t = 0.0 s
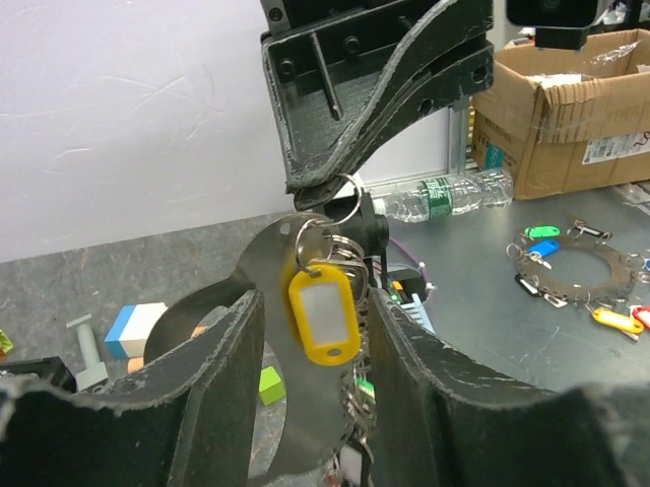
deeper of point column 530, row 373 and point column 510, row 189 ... point column 510, row 189
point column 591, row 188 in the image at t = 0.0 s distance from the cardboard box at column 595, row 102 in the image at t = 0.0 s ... 0.170 meters
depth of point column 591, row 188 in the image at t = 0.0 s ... 0.717 meters
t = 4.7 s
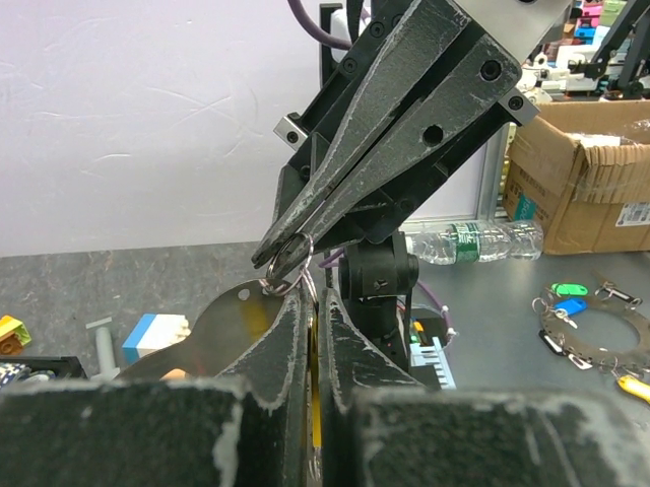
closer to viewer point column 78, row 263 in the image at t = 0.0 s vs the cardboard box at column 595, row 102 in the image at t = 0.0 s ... the cardboard box at column 595, row 102 in the image at t = 0.0 s
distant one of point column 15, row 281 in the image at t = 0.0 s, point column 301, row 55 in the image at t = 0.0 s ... point column 15, row 281 in the image at t = 0.0 s
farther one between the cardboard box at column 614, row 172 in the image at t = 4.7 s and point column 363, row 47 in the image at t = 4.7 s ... the cardboard box at column 614, row 172 in the image at t = 4.7 s
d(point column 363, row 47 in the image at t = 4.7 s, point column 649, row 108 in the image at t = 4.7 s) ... 0.774 meters
